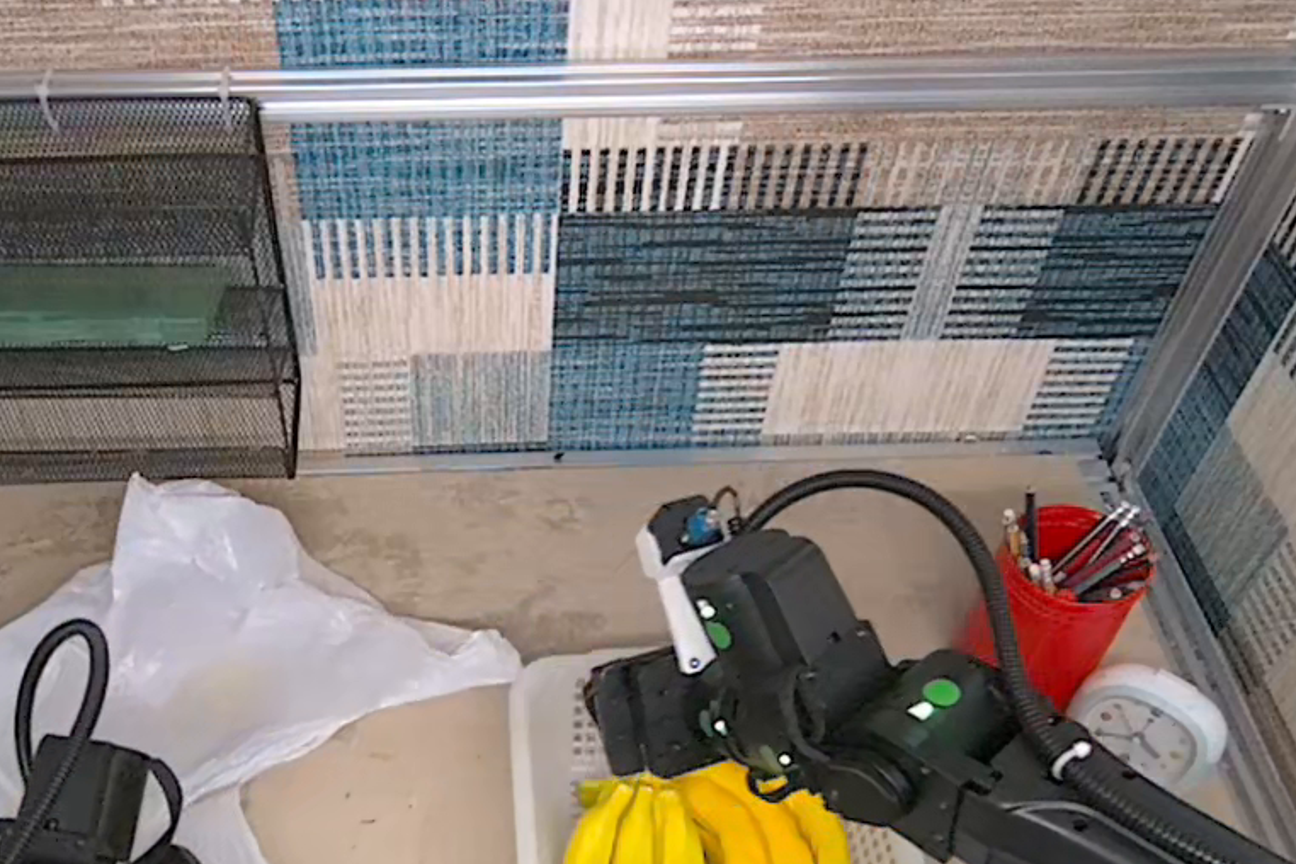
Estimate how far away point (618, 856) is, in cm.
90.5
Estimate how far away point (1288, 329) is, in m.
1.038
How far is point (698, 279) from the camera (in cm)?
113.4
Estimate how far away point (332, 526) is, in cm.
119.2
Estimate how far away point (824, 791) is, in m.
0.573
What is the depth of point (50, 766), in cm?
66.3
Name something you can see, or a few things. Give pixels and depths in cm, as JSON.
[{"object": "green board on shelf", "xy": [145, 308], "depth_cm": 108.9}, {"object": "black wire mesh shelf", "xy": [43, 289], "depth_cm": 107.7}, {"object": "pens in cup", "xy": [1116, 557], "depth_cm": 96.5}]
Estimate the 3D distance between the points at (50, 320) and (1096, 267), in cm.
87.8
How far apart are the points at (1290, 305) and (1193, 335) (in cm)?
11.6
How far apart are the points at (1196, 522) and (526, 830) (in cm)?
73.6
